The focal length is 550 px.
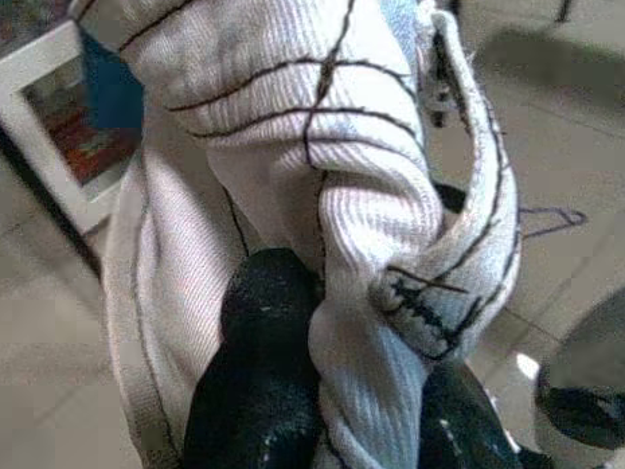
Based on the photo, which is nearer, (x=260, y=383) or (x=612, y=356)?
(x=260, y=383)

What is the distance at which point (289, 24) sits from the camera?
0.073 metres

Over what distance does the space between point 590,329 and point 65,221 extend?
0.627 metres

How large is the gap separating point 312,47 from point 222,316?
0.039m

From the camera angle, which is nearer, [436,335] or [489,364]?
[436,335]

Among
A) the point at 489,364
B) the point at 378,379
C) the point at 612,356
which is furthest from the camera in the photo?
the point at 489,364

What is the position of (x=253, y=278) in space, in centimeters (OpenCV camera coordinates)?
(-0.8, 0.6, 7.3)

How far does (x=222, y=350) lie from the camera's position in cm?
6.8

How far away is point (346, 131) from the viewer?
0.068 meters

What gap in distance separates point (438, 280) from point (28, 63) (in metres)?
1.046

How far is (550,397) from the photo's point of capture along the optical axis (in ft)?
2.114

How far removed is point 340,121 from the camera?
2.70 inches

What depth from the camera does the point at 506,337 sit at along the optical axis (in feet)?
3.177

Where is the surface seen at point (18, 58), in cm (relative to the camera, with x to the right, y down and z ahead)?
(-51.4, -30.8, 91.6)

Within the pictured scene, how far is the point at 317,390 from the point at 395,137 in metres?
0.032

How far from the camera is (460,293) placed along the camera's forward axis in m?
0.067

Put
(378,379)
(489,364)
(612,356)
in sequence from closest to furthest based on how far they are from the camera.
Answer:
(378,379) < (612,356) < (489,364)

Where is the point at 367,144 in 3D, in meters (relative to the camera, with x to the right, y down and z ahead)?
(0.007, -0.011, 0.067)

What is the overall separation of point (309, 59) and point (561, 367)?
0.643m

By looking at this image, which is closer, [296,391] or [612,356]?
[296,391]

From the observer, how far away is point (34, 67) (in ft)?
3.059

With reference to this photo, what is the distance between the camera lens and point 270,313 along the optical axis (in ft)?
0.218
